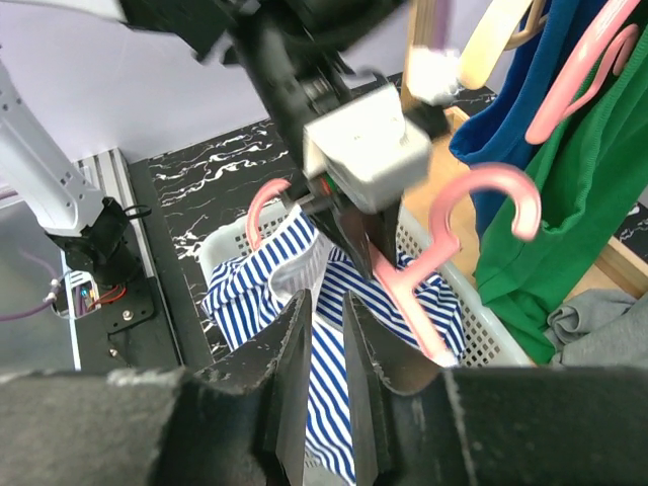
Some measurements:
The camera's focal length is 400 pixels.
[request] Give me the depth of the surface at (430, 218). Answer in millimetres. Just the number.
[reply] 314
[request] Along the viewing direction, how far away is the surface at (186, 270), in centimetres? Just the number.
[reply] 61.2
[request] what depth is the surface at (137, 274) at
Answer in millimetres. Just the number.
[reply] 594
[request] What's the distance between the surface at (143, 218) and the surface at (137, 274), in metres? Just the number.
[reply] 0.131
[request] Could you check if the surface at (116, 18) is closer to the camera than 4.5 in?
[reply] nope
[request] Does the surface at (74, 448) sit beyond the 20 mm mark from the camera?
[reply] yep
